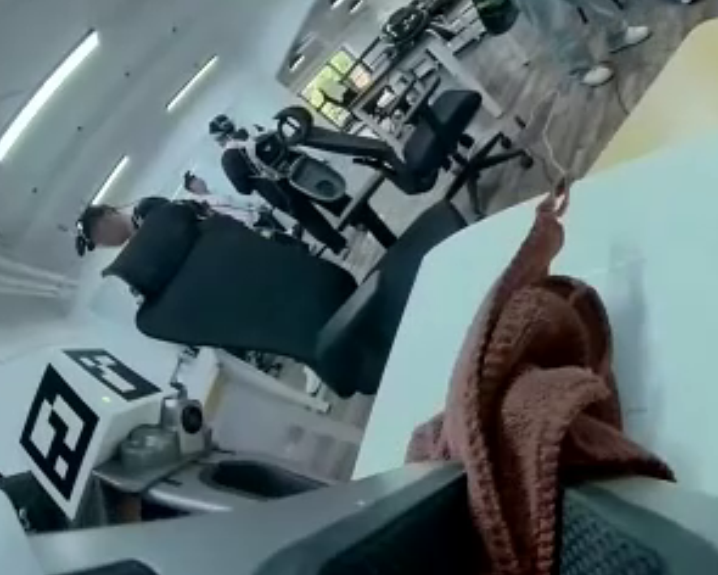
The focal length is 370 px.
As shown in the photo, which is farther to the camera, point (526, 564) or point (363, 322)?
point (363, 322)

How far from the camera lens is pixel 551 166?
149.9 centimetres

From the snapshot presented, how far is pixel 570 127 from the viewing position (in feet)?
4.974

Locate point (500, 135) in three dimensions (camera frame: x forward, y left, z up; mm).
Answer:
(1958, -781, 913)

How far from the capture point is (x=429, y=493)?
77 millimetres

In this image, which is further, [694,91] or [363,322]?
[363,322]

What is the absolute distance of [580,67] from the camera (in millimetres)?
1555

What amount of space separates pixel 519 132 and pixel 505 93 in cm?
81.0

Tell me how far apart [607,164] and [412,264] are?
89.8cm

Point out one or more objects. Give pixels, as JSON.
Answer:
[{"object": "brown cloth", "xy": [524, 391]}]

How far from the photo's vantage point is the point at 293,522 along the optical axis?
0.073m

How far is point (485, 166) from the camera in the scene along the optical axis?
185.9 cm

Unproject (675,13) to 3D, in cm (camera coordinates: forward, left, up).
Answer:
(121.6, -159.4, 159.2)

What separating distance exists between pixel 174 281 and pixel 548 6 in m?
1.957

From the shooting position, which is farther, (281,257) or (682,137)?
(281,257)

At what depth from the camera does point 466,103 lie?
1.562 meters

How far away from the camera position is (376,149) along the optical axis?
1749mm

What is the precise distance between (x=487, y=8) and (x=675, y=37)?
1003 mm
